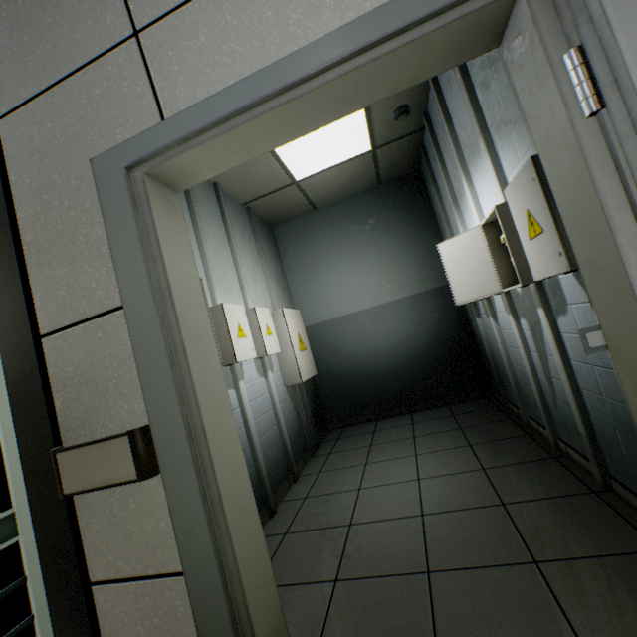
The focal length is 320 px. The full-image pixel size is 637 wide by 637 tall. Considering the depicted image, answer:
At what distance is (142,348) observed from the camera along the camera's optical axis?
45.9 inches

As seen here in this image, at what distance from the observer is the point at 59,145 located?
4.35 feet

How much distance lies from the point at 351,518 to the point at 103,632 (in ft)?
5.05

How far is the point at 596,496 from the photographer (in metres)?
1.83

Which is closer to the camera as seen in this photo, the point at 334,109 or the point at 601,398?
the point at 334,109

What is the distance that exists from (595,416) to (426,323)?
2.74 meters

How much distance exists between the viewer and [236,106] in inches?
42.7

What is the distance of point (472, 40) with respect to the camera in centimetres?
102

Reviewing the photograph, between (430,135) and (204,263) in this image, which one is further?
(430,135)

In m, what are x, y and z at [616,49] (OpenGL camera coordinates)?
(0.71, 0.64, -0.76)

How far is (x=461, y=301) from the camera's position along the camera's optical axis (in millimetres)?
2471

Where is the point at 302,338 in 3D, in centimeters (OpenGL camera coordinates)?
(-21, -26, -413)

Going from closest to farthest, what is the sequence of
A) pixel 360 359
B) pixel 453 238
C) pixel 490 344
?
pixel 453 238 < pixel 490 344 < pixel 360 359

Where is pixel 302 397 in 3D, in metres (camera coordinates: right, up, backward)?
(-0.21, -1.03, -4.15)

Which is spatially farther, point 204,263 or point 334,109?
point 204,263

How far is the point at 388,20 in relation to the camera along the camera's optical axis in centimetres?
96

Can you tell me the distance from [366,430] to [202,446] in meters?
3.51

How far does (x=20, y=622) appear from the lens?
1196mm

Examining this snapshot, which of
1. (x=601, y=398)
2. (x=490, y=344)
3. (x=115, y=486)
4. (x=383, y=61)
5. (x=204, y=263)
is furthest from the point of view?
(x=490, y=344)

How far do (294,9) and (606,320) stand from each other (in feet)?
4.65

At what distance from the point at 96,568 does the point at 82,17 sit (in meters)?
2.21

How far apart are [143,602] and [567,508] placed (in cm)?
215

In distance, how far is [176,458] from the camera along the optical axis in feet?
3.68
